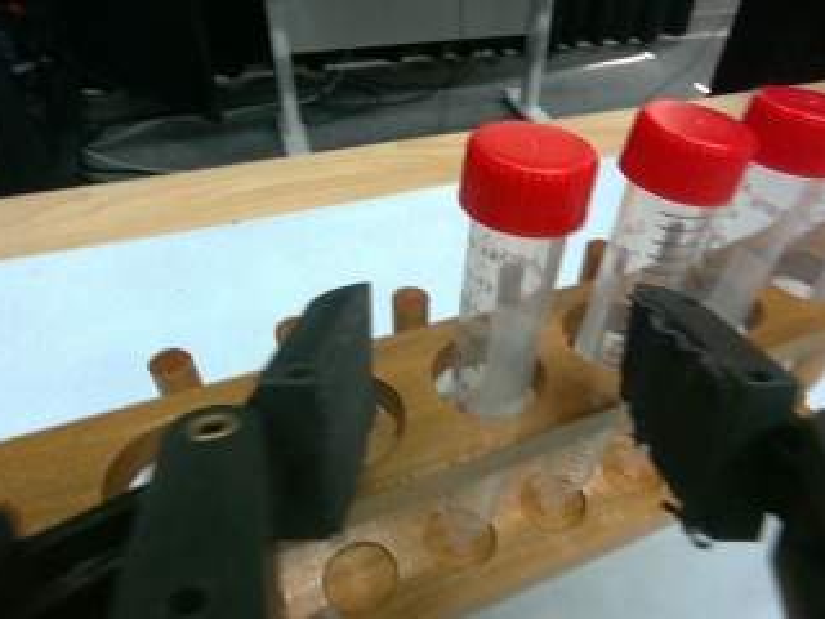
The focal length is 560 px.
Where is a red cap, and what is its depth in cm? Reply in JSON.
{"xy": [529, 161], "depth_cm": 8.2}
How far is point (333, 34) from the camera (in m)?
1.512
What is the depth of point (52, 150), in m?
1.275
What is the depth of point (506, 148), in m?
0.084
